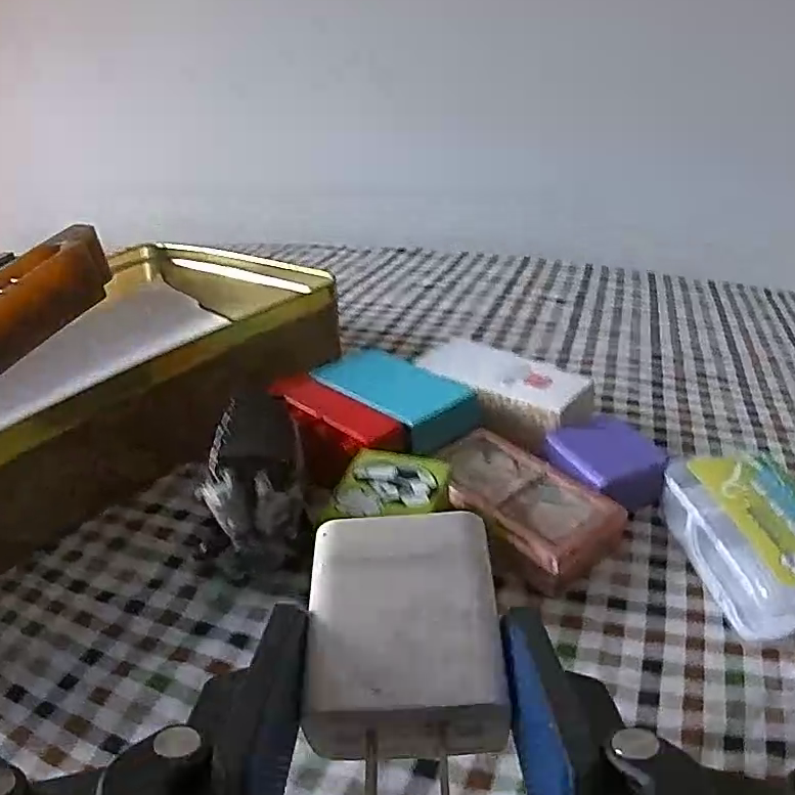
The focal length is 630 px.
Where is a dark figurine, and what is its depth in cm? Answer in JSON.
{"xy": [253, 482], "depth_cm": 17.1}
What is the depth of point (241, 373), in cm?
26.7
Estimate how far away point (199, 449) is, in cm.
26.1
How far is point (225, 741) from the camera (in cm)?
7.4
